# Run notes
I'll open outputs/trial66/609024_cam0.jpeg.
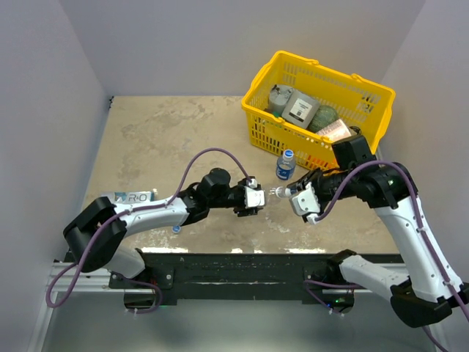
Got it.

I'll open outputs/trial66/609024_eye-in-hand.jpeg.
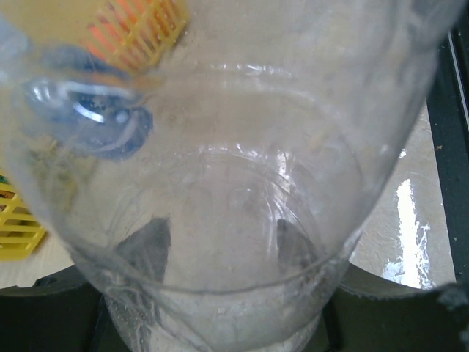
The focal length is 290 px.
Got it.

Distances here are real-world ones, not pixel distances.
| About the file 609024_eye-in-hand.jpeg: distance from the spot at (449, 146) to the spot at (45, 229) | 436 mm. |
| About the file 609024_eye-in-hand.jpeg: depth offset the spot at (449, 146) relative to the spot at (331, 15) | -81 mm. |
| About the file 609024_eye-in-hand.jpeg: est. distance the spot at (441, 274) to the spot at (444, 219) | 43 mm. |
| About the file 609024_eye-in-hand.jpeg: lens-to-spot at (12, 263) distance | 354 mm. |
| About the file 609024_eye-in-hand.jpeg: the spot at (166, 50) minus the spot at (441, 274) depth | 160 mm. |
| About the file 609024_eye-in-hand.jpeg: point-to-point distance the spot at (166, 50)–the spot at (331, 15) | 209 mm. |
